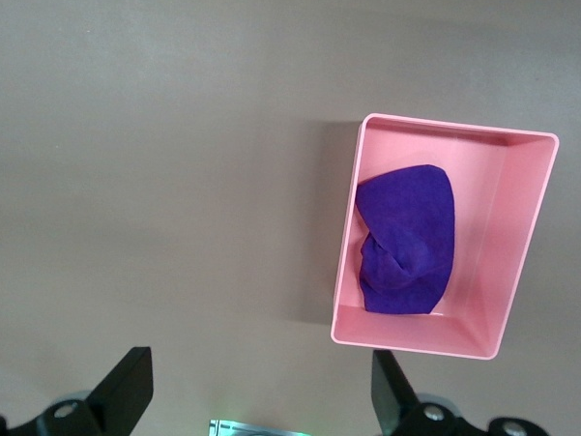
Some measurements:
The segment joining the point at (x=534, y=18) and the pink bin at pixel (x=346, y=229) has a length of 38 centimeters.
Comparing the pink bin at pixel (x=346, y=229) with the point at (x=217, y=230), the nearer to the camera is the pink bin at pixel (x=346, y=229).
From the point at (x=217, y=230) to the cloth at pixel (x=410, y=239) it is 30 centimeters.
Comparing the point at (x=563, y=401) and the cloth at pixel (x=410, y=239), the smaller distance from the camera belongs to the cloth at pixel (x=410, y=239).
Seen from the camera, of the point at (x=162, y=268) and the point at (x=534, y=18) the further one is the point at (x=162, y=268).
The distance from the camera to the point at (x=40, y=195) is 61 centimeters.
